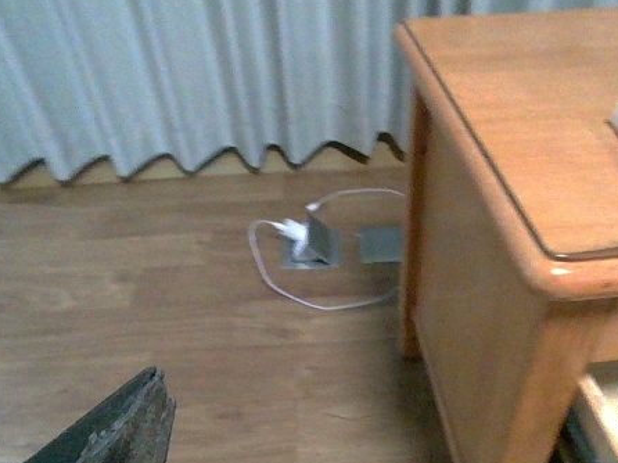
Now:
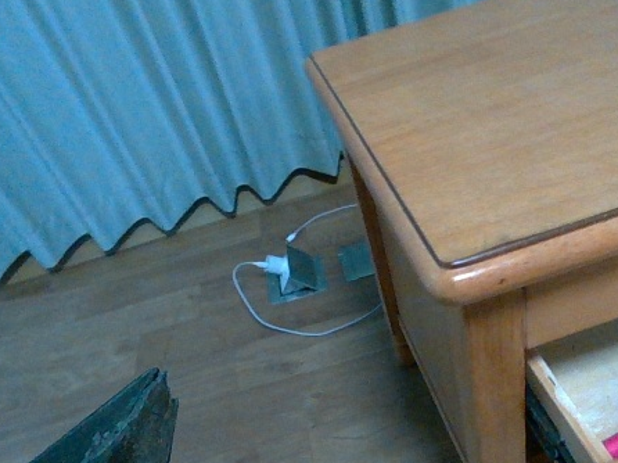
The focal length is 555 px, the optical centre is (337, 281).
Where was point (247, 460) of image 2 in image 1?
[230, 416]
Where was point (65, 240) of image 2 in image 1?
[83, 156]
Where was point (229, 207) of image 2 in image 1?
[255, 162]
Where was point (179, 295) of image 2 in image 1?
[188, 239]
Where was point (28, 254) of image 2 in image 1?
[42, 162]
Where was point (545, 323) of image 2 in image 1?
out of view
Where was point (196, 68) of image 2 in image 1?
[257, 14]
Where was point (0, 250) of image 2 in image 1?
[15, 151]
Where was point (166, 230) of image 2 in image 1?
[187, 171]
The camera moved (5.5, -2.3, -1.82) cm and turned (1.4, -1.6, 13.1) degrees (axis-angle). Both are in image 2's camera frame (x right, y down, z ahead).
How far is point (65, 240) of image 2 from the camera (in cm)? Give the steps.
Same point in image 1: (83, 156)
Lens distortion: small
Corrected for the turn = (83, 156) rotated by (-1.4, 1.6, -13.1) degrees = (83, 229)
Parallax in x = 83 - 65 = 18 px
Pixels from centre = 83 - 337 = -254 px
Depth = (focal length * move right - pixels from centre * move ahead) / parallax = (555 * 5.5 - (-254) * (-1.82)) / 18 = (3052.5 - 462.28) / 18 = 2590.22 / 18 = 143.9 cm
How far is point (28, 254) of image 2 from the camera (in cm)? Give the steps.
Same point in image 1: (42, 162)
Lens distortion: small
Corrected for the turn = (42, 162) rotated by (-1.4, 1.6, -13.1) degrees = (45, 244)
Parallax in x = 45 - 28 = 17 px
Pixels from centre = 45 - 337 = -292 px
Depth = (focal length * move right - pixels from centre * move ahead) / parallax = (555 * 5.5 - (-292) * (-1.82)) / 17 = (3052.5 - 531.44) / 17 = 2521.06 / 17 = 148.3 cm
